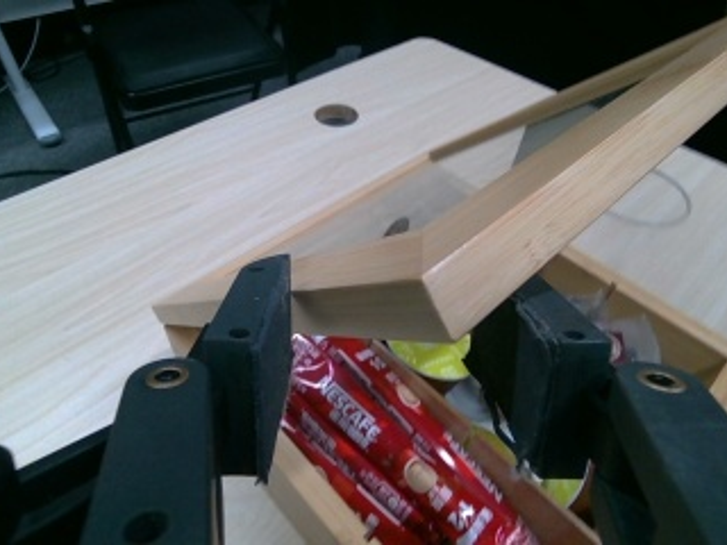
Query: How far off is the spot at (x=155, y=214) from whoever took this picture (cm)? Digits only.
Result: 42.9
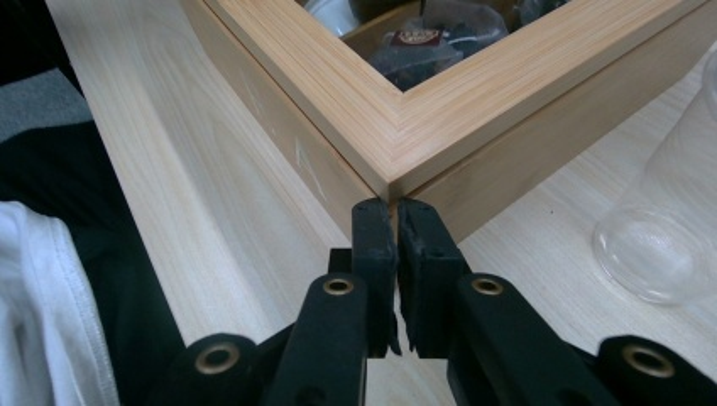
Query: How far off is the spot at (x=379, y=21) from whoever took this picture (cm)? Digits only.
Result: 15.8
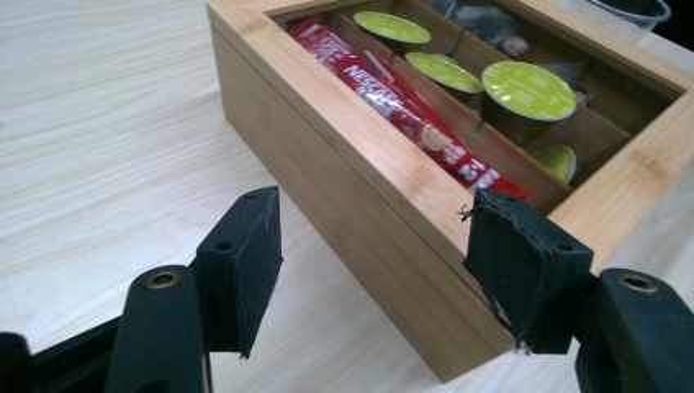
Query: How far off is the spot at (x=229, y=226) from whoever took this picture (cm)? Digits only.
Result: 7.9
